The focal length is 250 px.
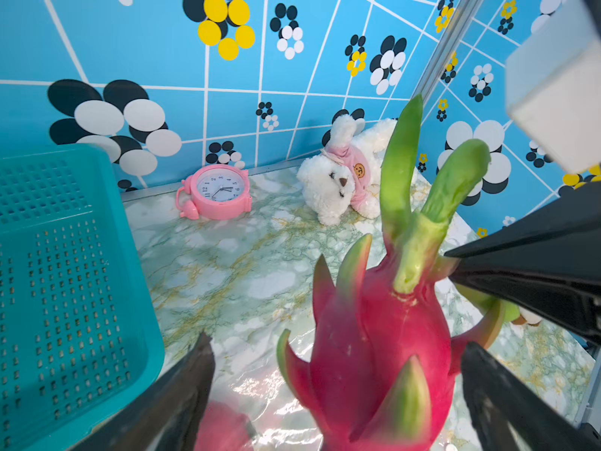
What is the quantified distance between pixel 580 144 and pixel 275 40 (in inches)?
19.26

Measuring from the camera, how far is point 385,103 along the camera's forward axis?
68.4cm

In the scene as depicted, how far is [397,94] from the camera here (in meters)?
0.678

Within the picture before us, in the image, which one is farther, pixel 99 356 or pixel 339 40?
pixel 339 40

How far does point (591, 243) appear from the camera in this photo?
0.283ft

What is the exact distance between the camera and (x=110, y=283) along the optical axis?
412 millimetres

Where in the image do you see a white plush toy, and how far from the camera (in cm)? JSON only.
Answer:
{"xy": [336, 183], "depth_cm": 50.7}

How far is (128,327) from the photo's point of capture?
383 mm

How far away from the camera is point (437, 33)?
56.9 cm

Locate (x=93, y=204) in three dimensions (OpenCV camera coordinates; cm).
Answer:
(-33.3, -3.5, 46.1)

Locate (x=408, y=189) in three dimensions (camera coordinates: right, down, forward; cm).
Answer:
(7.4, -2.3, 16.2)

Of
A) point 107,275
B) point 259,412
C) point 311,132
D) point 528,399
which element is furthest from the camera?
point 311,132

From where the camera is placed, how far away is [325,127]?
645mm

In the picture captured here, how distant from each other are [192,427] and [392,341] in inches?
4.01

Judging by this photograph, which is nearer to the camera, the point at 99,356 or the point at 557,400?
the point at 99,356

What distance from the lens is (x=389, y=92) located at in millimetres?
657

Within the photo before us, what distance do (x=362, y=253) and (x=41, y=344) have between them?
1.396 ft

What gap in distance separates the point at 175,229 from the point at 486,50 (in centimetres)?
79.2

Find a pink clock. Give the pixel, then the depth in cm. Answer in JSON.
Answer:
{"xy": [216, 191], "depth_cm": 51.1}
